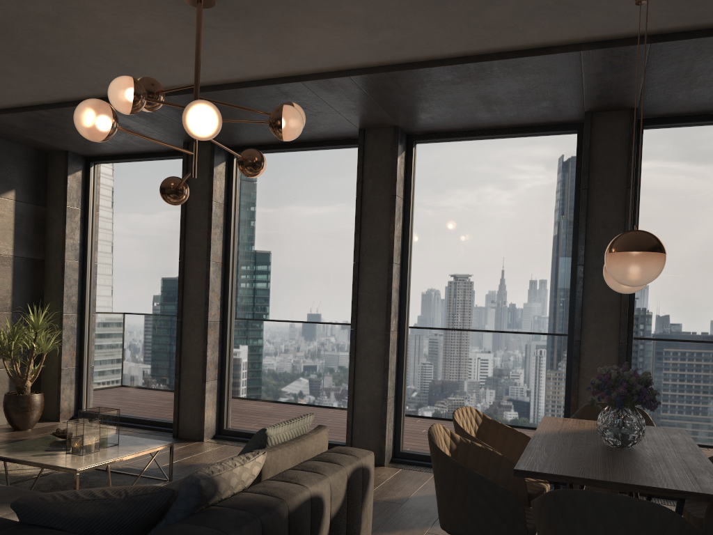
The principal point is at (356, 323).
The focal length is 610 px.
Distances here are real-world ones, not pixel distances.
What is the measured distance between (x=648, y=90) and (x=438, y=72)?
59.9 inches

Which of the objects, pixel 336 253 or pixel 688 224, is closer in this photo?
pixel 688 224

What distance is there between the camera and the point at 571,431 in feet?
10.8

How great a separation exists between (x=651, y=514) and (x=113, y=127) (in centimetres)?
265

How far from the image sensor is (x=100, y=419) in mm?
4312

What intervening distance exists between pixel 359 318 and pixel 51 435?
2670mm

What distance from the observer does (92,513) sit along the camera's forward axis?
2109 millimetres

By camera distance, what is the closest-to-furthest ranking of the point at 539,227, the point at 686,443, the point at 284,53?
the point at 686,443
the point at 284,53
the point at 539,227

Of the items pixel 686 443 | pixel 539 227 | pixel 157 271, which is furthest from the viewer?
pixel 157 271

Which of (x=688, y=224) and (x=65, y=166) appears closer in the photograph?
(x=688, y=224)

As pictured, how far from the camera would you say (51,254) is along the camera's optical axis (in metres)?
6.93

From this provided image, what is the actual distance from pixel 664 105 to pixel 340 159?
110 inches

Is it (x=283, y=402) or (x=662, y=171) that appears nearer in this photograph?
(x=662, y=171)

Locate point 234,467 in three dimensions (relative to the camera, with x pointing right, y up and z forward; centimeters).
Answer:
(-50, -58, 250)

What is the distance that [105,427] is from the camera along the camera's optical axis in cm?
436

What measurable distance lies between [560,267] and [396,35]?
2.42m

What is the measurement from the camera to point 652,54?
3.76 metres

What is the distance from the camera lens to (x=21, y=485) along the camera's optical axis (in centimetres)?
440

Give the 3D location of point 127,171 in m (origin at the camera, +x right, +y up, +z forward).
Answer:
(-2.55, 1.71, 6.87)

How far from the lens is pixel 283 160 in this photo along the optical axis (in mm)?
6151

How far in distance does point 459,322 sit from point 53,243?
15.2 ft

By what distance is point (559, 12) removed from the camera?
339 cm

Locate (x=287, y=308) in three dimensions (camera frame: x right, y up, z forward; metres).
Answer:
(-0.68, 0.16, 6.14)
